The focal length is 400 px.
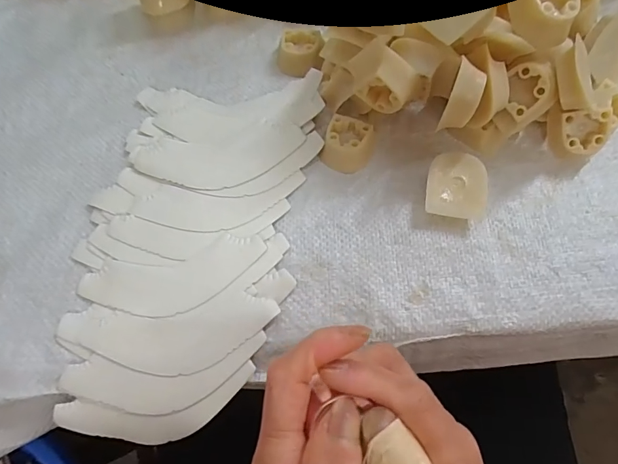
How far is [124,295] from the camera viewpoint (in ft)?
0.85

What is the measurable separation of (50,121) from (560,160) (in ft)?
1.27

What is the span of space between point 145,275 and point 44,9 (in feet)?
0.93

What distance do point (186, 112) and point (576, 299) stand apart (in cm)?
30.3

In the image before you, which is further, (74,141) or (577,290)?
(74,141)

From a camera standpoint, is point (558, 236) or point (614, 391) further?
point (614, 391)

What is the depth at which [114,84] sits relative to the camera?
32.9cm

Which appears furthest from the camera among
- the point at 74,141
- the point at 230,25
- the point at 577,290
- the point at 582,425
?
the point at 582,425

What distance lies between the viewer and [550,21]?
0.754ft

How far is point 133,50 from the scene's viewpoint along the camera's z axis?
343mm

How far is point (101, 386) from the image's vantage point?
0.797ft

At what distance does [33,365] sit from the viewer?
0.25 metres

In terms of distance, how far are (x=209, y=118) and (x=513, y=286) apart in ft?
0.81

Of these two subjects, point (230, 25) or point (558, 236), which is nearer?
point (558, 236)

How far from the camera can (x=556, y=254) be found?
0.25 meters

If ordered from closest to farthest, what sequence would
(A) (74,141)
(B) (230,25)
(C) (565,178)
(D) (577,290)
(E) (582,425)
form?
(D) (577,290) < (C) (565,178) < (A) (74,141) < (B) (230,25) < (E) (582,425)

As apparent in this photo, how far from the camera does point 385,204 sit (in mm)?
276

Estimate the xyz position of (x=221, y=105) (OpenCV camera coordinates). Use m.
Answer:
(-0.067, -0.098, 0.314)

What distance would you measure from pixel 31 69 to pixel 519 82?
37.5 centimetres

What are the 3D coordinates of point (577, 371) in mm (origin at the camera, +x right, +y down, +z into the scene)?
(597, 309, 844)

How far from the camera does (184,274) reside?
26.0 cm

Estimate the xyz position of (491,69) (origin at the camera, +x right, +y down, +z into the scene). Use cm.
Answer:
(11.2, -10.0, 23.6)

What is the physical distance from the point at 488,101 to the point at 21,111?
13.67 inches
